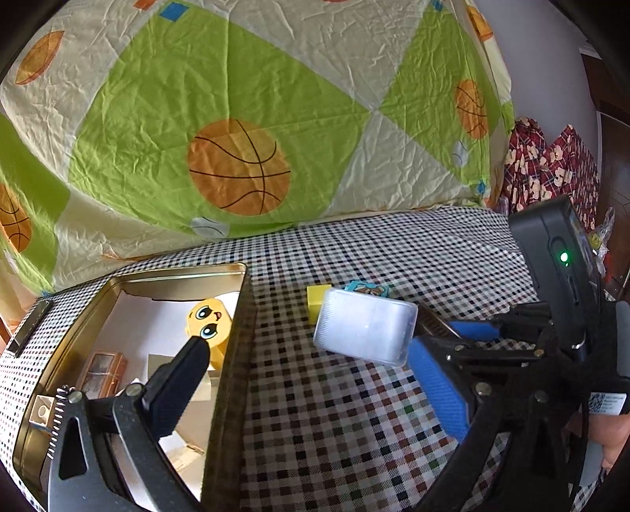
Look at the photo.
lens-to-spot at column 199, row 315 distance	193 mm
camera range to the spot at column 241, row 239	421 mm
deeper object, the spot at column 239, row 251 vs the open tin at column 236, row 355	the spot at column 239, row 251
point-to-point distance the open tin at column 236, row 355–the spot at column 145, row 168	307 mm
